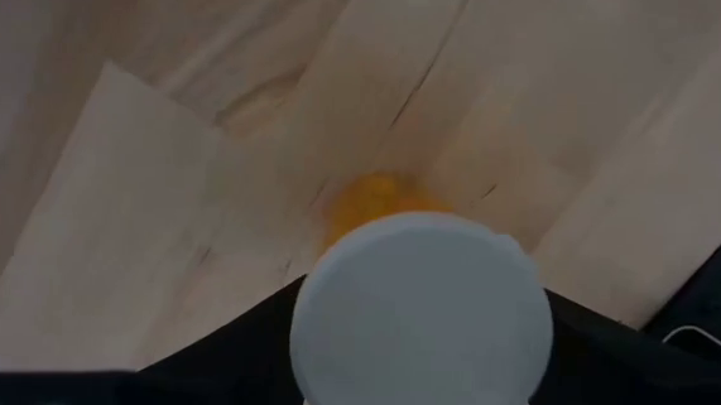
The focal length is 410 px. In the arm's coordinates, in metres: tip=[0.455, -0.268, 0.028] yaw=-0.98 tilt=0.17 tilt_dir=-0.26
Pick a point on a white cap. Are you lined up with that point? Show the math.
White cap: at (419, 327)
Going straight down, the gripper lands at: (415, 294)
Error right in the image ≈ -0.007 m
Error up in the image ≈ 0.011 m (measured parallel to the ground, though from here the point appears below the landing spot)
Image right, in the arm's axes = (cos(yaw), sin(yaw)) = (cos(-0.98), sin(-0.98)) = (0.557, -0.830)
Image up, in the arm's axes = (-sin(yaw), cos(yaw)) = (0.830, 0.557)
Move = error right · image right + error up · image up = -0.007 · (0.557, -0.830) + 0.011 · (0.830, 0.557) = (0.005, 0.012) m
New position = tip + move = (0.455, -0.268) + (0.005, 0.012) = (0.460, -0.256) m
Distance to move = √(0.005² + 0.012²) = 0.013 m
Lined up (within 0.02 m)? 0.013 < 0.02, so yes
